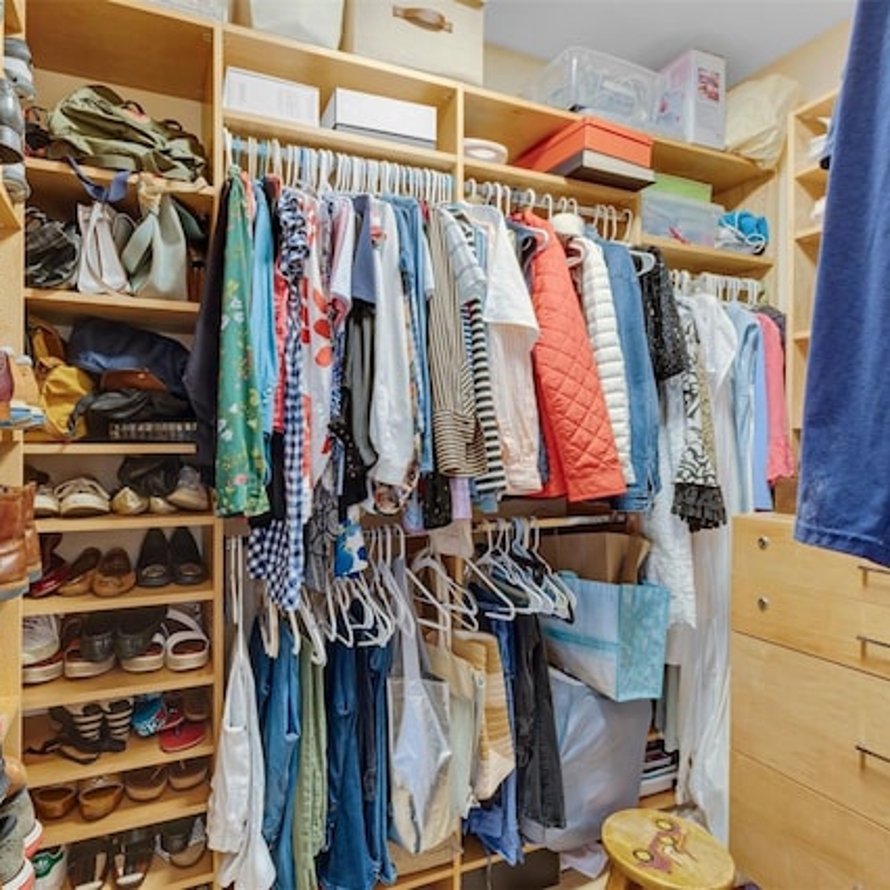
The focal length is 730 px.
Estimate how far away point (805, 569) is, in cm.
176.3
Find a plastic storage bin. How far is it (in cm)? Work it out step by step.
Pixel: (598, 86)
Edge pixels: (537, 76), (657, 97)
Span in the image = sqrt((657 - 537)^2 + (97 - 76)^2) = 122 px
Physical span ≈ 37.7 cm
Depth = focal length * physical span / span in the image = 730 * 37.7 / 122 = 225.6 cm
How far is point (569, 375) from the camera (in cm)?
181.4
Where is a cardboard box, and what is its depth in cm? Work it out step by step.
Pixel: (381, 118)
Edge pixels: (326, 107), (435, 128)
Span in the image = sqrt((435 - 326)^2 + (128 - 107)^2) = 111 px
Physical span ≈ 30.0 cm
Depth = focal length * physical span / span in the image = 730 * 30.0 / 111 = 197.3 cm
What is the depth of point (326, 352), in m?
1.658
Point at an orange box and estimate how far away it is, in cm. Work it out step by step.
Pixel: (590, 141)
Edge pixels: (514, 161), (652, 138)
Span in the image = sqrt((652 - 514)^2 + (161 - 138)^2) = 140 px
Physical span ≈ 41.7 cm
Depth = focal length * physical span / span in the image = 730 * 41.7 / 140 = 217.4 cm
